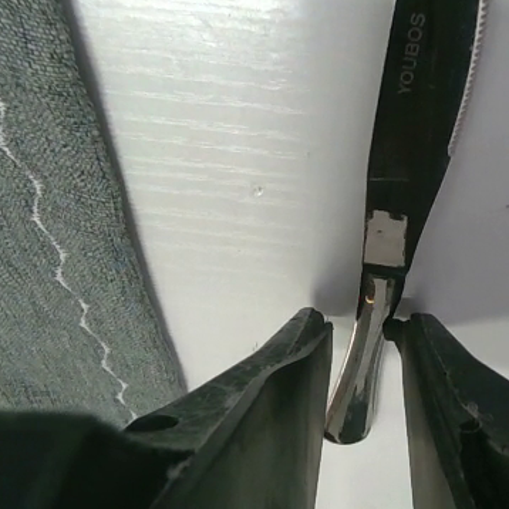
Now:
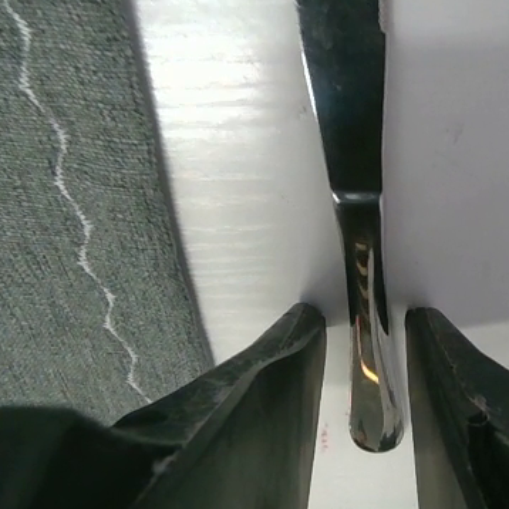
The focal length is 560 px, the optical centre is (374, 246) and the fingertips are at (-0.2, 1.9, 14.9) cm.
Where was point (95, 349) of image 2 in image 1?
[72, 339]
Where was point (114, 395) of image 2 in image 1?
[90, 373]
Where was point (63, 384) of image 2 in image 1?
[44, 359]
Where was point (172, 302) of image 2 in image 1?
[139, 318]
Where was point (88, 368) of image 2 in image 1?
[67, 351]
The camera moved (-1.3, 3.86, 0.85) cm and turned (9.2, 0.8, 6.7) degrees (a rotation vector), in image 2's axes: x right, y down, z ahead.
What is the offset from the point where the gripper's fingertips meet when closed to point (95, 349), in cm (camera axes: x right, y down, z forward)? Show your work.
In image 1: (72, 339)
Lens distortion: small
Corrected for the turn = (72, 339) rotated by (-9.2, -0.8, -6.7) degrees = (67, 473)
Disparity in y = 473 - 349 = 124 px
Pixels from centre = 473 - 246 = 227 px
Depth = (focal length * move down - pixels from centre * move ahead) / disparity = (560 * 3.86 - 227 * 0.85) / 124 = (2161.6 - 192.95) / 124 = 1968.65 / 124 = 15.9 cm
Right of the camera = (x - centre x) * depth / focal length = (95 - 374) * 15.9 / 560 = -7.9 cm
Down from the camera = (y - centre y) * depth / focal length = (349 - 246) * 15.9 / 560 = 2.9 cm
Offset = (right, down, depth) - fingertips = (-7.9, 2.9, 15.9) - (-0.2, 1.9, 14.9) = (-7.7, 1.0, 1.0) cm
Is that point where the fingertips would close? no
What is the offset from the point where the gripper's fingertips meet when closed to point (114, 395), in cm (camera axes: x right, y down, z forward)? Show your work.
In image 1: (90, 373)
Lens distortion: small
Corrected for the turn = (90, 373) rotated by (-9.2, -0.8, -6.7) degrees = (87, 509)
Disparity in y = 509 - 395 = 114 px
Pixels from centre = 509 - 246 = 263 px
Depth = (focal length * move down - pixels from centre * move ahead) / disparity = (560 * 3.86 - 263 * 0.85) / 114 = (2161.6 - 223.55) / 114 = 1938.05 / 114 = 17.0 cm
Right of the camera = (x - centre x) * depth / focal length = (114 - 374) * 17.0 / 560 = -7.9 cm
Down from the camera = (y - centre y) * depth / focal length = (395 - 246) * 17.0 / 560 = 4.5 cm
Offset = (right, down, depth) - fingertips = (-7.9, 4.5, 17.0) - (-0.2, 1.9, 14.9) = (-7.7, 2.6, 2.1) cm
Is that point where the fingertips would close? no
